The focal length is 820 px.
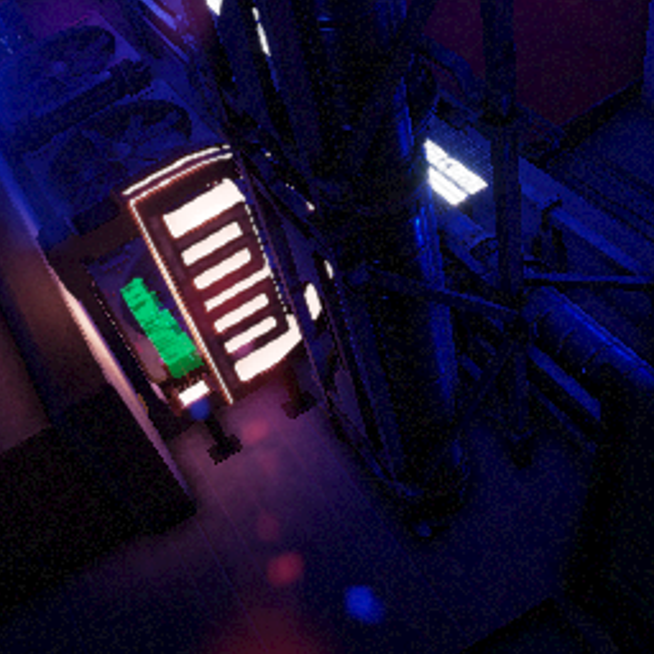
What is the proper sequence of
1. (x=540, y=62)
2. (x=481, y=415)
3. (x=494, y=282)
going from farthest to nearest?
(x=540, y=62), (x=481, y=415), (x=494, y=282)

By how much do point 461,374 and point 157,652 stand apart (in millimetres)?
6249

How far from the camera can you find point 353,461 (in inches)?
524

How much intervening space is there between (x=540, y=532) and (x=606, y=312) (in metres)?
4.34

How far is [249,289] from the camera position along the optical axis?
12.1 m

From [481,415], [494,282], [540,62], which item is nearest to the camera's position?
[494,282]

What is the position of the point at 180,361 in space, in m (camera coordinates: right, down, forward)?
(-2.63, 0.70, 14.52)

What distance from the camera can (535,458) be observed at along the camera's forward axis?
41.3 feet

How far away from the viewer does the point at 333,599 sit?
38.1ft

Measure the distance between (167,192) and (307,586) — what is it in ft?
19.4

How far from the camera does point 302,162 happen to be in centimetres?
771

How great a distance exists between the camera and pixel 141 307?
54.2ft

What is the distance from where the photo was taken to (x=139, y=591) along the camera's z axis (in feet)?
40.8

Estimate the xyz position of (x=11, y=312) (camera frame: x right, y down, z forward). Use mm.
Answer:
(-4952, -149, 12744)

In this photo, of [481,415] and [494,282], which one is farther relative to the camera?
[481,415]

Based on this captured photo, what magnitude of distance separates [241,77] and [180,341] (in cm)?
801

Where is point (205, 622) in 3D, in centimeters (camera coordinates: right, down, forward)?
(-186, 453, 1179)

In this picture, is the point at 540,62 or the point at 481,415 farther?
the point at 540,62

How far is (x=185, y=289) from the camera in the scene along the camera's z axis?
1153 cm

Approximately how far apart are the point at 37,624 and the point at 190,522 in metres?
3.01

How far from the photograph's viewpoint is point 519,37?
31.8 m

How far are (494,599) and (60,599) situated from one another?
6.97 meters
